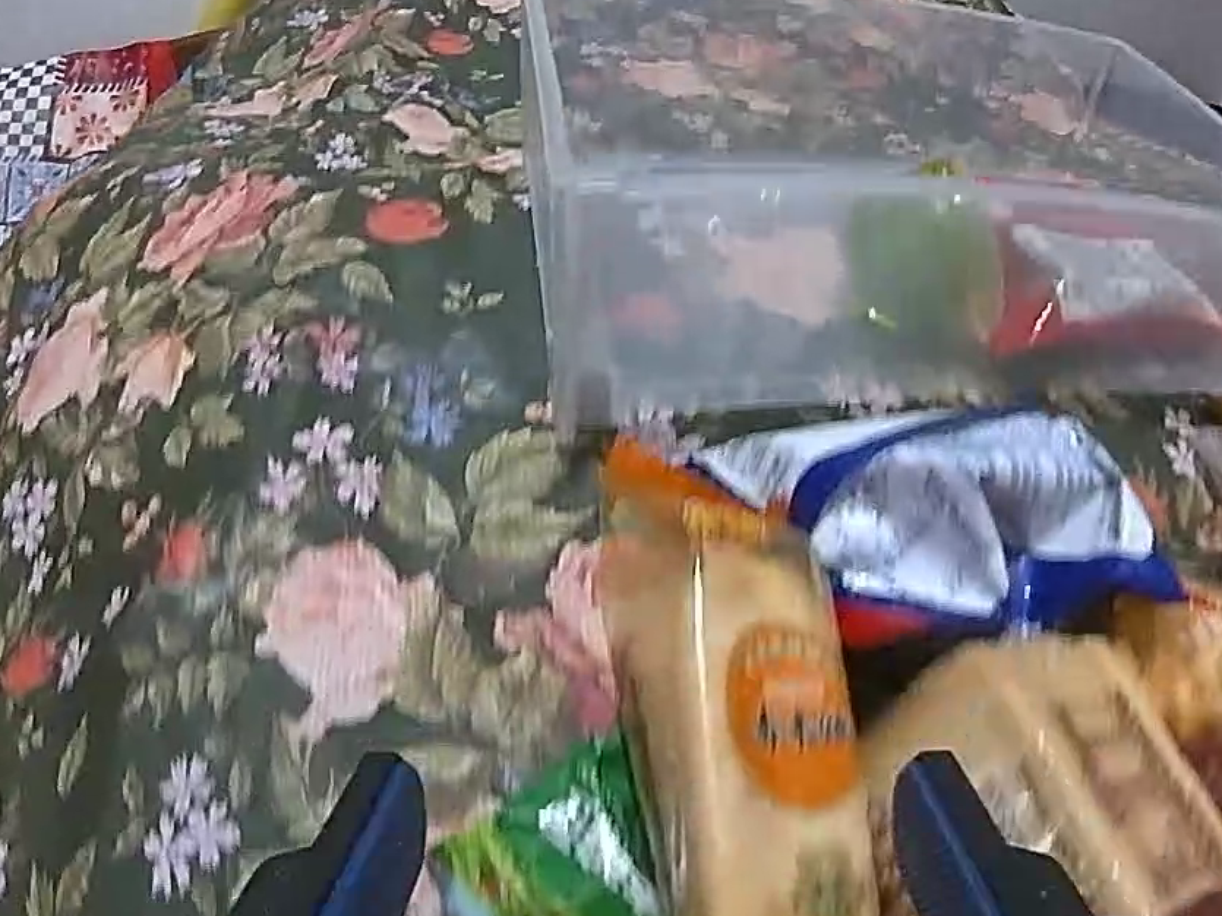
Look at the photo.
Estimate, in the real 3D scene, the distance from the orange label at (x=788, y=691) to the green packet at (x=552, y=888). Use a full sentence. The orange label at (x=788, y=691) and the green packet at (x=552, y=888) sit about 50 mm from each other.
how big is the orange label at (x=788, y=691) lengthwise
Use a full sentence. The actual length of the orange label at (x=788, y=691) is close to 27 mm.
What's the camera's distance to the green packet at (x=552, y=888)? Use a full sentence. From where the picture was taken, the green packet at (x=552, y=888) is about 136 mm away.
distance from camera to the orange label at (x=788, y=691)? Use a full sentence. The camera is separated from the orange label at (x=788, y=691) by 130 mm.
